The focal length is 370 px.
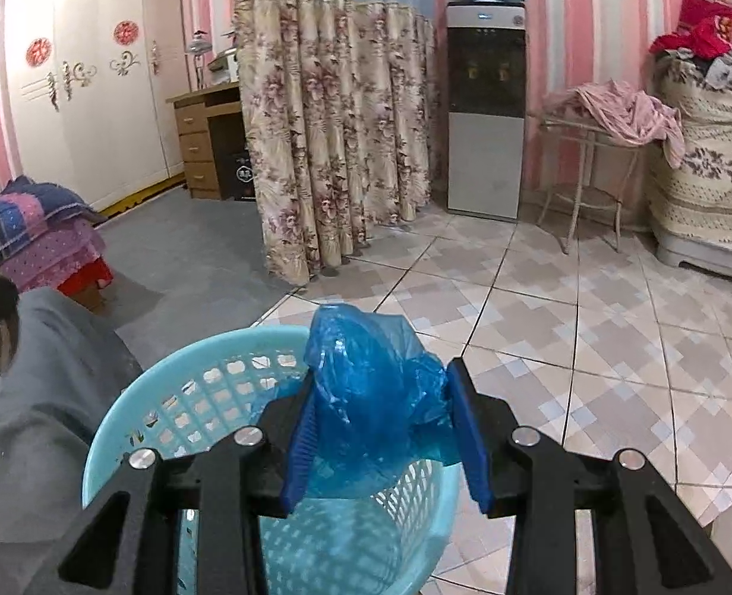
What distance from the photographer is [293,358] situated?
0.993 feet

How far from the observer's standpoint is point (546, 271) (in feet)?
4.048

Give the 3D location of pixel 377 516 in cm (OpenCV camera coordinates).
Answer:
(1.0, 25.1, 36.6)

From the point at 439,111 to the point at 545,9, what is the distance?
2.592 ft

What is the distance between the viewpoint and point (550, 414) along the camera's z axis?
73.9 cm

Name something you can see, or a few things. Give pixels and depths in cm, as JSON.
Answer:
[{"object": "basket", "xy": [158, 405], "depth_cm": 25.9}, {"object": "crumpled blue plastic bag", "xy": [372, 417], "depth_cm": 9.6}]

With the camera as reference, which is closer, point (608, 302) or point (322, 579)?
point (322, 579)

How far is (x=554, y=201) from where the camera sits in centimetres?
159.8

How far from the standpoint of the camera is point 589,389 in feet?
2.548

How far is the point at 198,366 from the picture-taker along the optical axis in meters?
0.284

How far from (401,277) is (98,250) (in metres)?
1.133

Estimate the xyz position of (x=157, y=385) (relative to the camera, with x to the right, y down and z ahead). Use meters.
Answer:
(-0.171, 0.074, 0.258)

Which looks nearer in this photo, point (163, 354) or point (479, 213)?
point (163, 354)

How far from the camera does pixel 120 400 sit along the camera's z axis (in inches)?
9.04

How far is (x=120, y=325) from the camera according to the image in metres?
1.151

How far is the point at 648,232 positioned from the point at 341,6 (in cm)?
172.4

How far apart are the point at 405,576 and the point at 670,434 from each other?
873 millimetres
